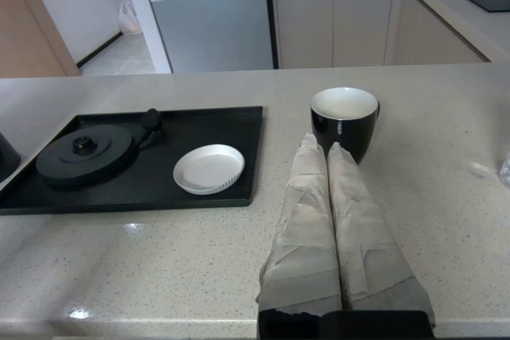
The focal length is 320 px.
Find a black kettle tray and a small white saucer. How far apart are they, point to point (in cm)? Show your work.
Black kettle tray: pixel (228, 127), depth ≈ 52.9 cm
Small white saucer: pixel (208, 168), depth ≈ 44.6 cm
Difference in the image plane ≈ 7.1 cm
Depth difference = 52.9 − 44.6 = 8.3 cm
Straight-line distance = √(difference in the image plane² + depth difference²) = √(7.1² + 8.3²) = 10.9 cm
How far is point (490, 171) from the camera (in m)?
0.438
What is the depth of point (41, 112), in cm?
56.5
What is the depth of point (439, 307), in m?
0.305
